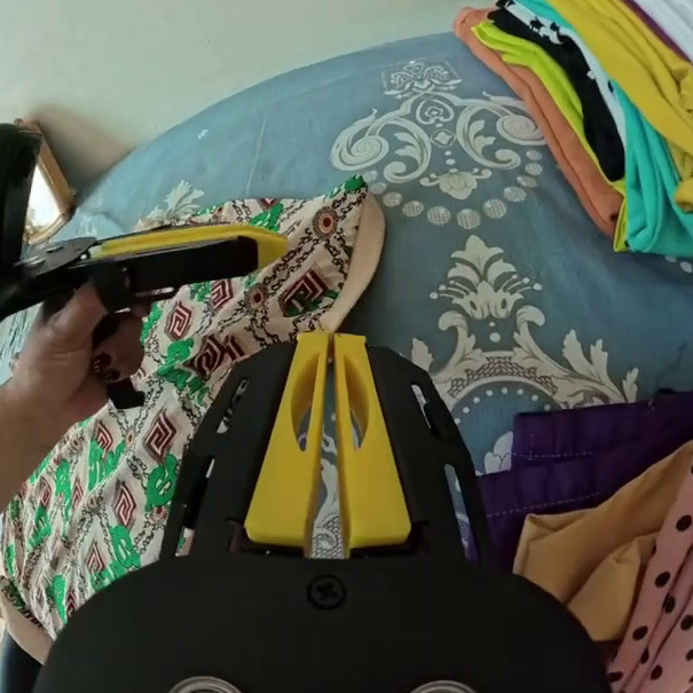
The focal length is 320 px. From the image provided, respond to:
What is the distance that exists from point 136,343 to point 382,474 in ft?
0.557

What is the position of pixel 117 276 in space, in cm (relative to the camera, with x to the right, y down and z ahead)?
(-10.7, -3.3, 12.5)

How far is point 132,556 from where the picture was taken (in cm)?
18.3

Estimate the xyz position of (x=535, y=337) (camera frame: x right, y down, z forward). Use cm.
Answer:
(10.2, -0.5, 15.7)

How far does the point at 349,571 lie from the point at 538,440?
0.118 m

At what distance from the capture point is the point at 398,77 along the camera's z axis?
0.300m

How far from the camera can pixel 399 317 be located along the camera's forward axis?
7.44 inches

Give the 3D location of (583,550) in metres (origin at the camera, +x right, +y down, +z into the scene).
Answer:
(0.094, 0.079, 0.090)

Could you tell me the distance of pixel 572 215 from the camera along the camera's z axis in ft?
0.566

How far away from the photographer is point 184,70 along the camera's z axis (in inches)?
15.70

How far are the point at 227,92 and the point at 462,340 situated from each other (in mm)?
599

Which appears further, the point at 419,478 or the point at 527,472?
the point at 527,472

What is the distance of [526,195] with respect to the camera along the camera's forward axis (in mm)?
190

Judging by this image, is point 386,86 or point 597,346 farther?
point 386,86

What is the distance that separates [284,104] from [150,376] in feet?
1.233

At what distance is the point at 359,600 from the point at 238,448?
0.045 meters

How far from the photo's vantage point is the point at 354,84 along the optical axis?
0.321 m

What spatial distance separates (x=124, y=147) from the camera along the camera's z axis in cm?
54.0

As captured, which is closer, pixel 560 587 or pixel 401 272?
pixel 560 587

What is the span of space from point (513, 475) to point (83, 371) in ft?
0.730

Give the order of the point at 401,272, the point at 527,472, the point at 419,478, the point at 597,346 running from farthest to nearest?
1. the point at 401,272
2. the point at 597,346
3. the point at 527,472
4. the point at 419,478

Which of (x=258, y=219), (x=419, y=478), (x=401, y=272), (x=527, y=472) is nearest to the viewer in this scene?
(x=419, y=478)

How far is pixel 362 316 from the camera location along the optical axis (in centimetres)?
19.8
